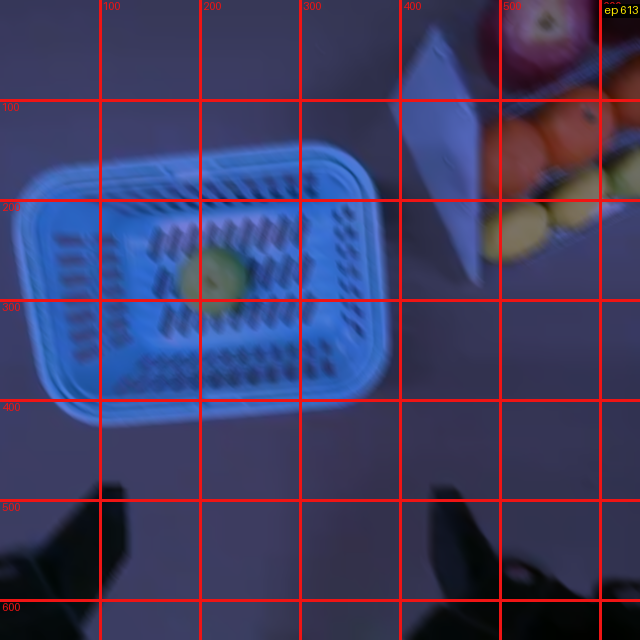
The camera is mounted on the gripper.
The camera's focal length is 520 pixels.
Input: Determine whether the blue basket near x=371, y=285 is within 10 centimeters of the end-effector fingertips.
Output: No
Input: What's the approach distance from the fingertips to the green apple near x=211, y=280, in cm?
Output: Roughly 42.3 centimeters.
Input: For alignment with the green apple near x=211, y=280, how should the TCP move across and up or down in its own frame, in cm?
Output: Approximately 10.7 centimeters left and 4.9 centimeters up.
